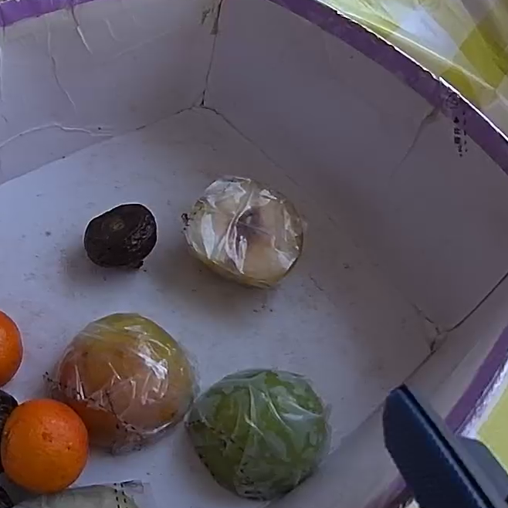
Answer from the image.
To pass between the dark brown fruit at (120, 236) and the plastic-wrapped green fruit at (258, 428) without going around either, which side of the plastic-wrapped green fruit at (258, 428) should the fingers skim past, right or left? Left
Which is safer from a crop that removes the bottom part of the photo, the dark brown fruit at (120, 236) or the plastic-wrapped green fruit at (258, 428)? The dark brown fruit
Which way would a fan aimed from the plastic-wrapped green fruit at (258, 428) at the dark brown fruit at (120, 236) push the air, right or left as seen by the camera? Left
